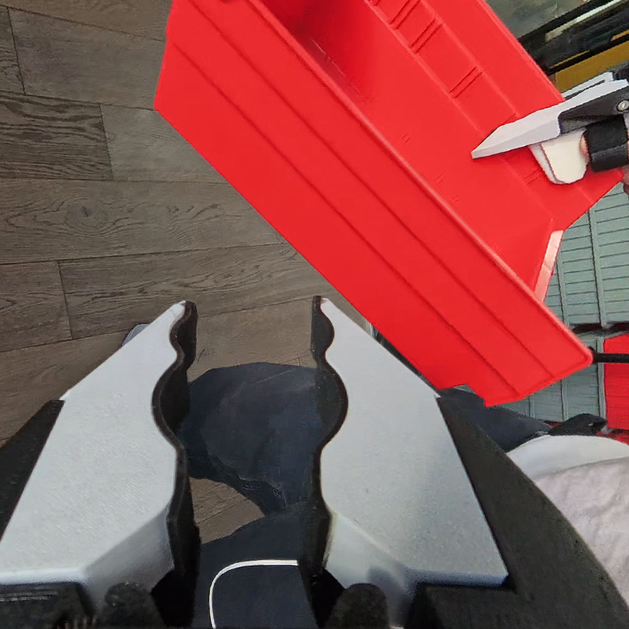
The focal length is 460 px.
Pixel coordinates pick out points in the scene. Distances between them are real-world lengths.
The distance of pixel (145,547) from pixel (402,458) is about 4.5 centimetres.
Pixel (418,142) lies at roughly 41.8 centimetres from the camera.
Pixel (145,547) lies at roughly 6.4 centimetres from the camera.
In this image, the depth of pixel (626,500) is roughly 24.7 centimetres.
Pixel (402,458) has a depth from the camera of 8.1 centimetres.
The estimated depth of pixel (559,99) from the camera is 37.7 centimetres.
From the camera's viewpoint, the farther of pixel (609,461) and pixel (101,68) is pixel (101,68).
